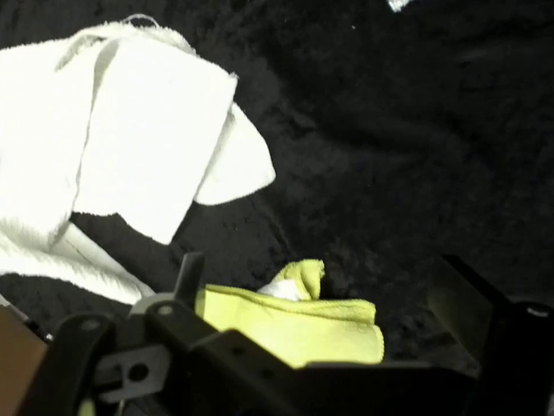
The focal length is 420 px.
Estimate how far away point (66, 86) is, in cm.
31.2
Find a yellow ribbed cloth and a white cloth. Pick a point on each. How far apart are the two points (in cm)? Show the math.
Yellow ribbed cloth: at (310, 330), depth ≈ 32.5 cm
White cloth: at (90, 123), depth ≈ 30.6 cm
Gap across the image ≈ 22.4 cm
Depth gap = 32.5 - 30.6 = 1.9 cm
Straight-line distance = √(gap across the image² + depth gap²) = √(22.4² + 1.9²) = 22.5 cm
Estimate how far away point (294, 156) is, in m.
0.32
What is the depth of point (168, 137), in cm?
30.2
